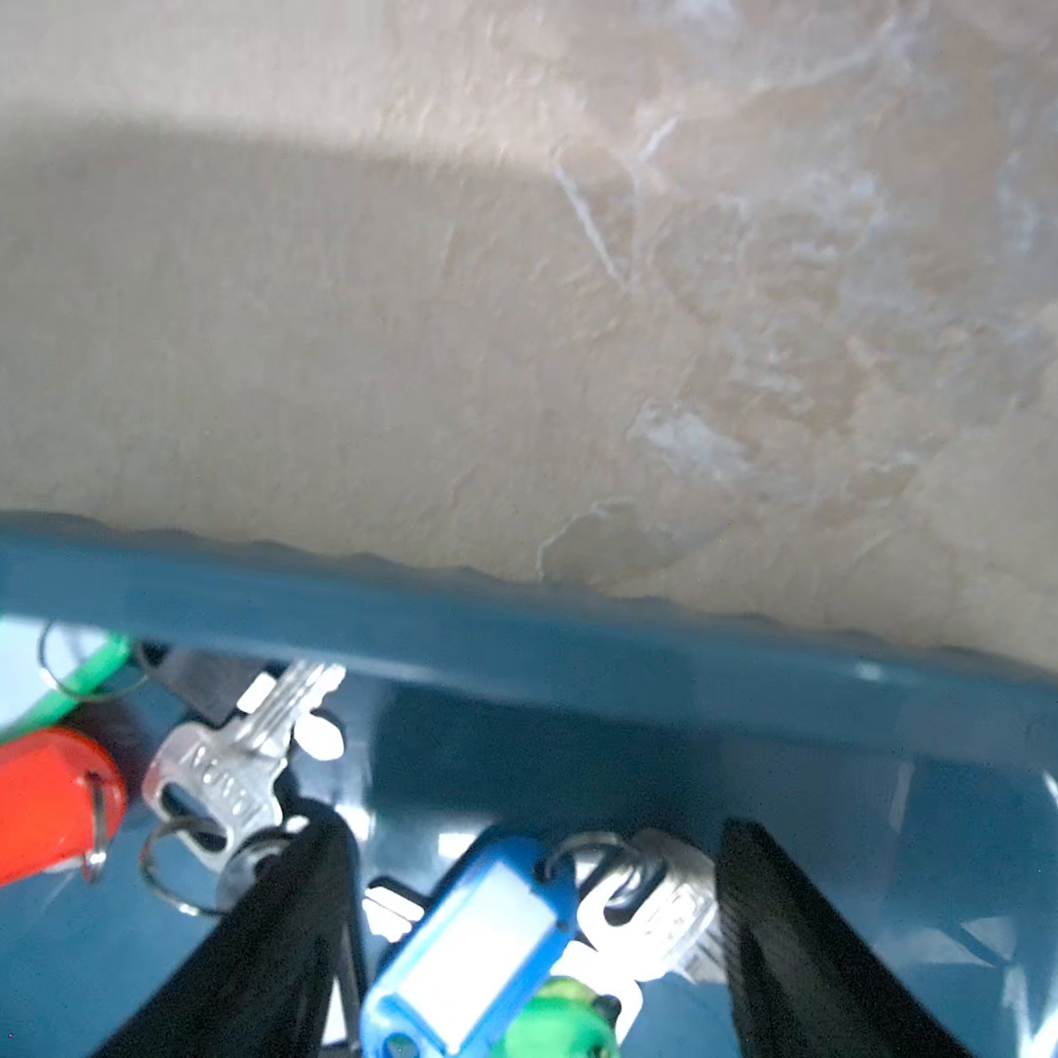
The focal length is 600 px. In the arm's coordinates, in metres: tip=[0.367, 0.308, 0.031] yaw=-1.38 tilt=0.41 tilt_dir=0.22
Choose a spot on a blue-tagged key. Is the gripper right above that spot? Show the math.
Blue-tagged key: pixel (475, 944)
Spot straight below the gripper: (537, 818)
Gap right in the image ≈ -0.010 m
Gap up in the image ≈ -0.016 m
Image right, in the arm's axes = (cos(yaw), sin(yaw)) = (cos(-1.38), sin(-1.38)) = (0.190, -0.982)
Image up, in the arm's axes = (-sin(yaw), cos(yaw)) = (0.982, 0.190)
Move = gap right × image right + gap up × image up = -0.010 × (0.190, -0.982) + (-0.016) × (0.982, 0.190) = (-0.018, 0.007) m
New position = tip + move = (0.367, 0.308) + (-0.018, 0.007) = (0.349, 0.315) m
Distance to move = √((-0.018)² + 0.007²) = 0.019 m
Lined up (within 0.02 m)? 0.019 < 0.02, so yes
